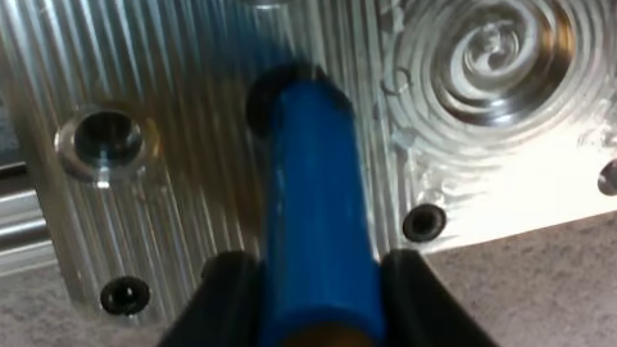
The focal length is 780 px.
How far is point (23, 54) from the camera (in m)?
0.14
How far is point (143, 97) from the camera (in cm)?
14.8
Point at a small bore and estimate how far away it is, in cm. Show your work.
Location: (127, 296)
Endpoints: (100, 296), (149, 296)
Size in pixels = 149 − 100 = 49 px
Physical size ≈ 1.0 cm
Distance from the camera = focal length × physical size / size in pixels = 780 × 1.0 / 49 = 15.9 cm
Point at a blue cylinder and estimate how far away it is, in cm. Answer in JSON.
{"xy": [321, 265], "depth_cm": 10.6}
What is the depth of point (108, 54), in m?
0.14
